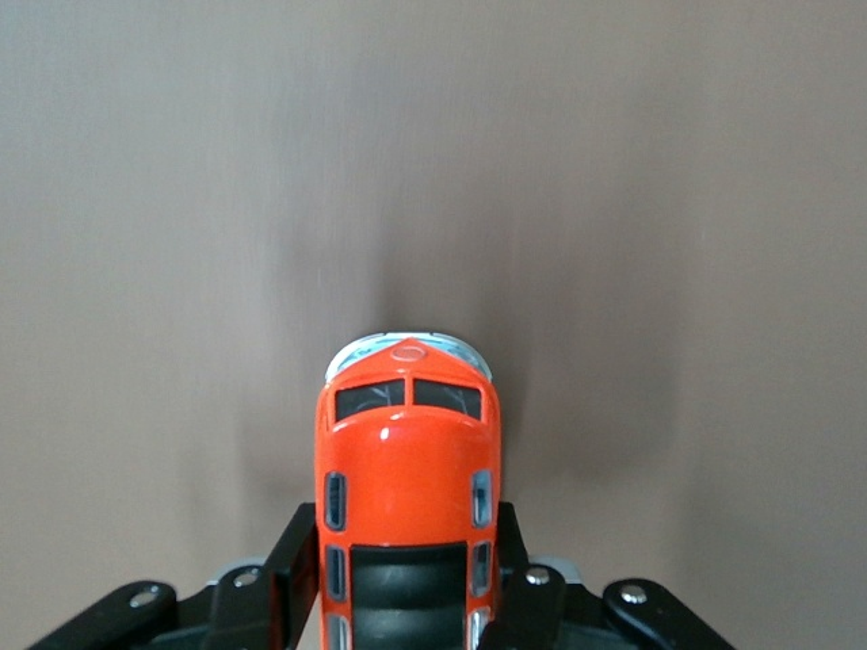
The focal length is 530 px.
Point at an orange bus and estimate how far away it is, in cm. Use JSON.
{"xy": [408, 409], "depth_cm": 12.1}
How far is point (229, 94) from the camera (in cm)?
15.0
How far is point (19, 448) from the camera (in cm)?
15.9
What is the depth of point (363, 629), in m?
0.118
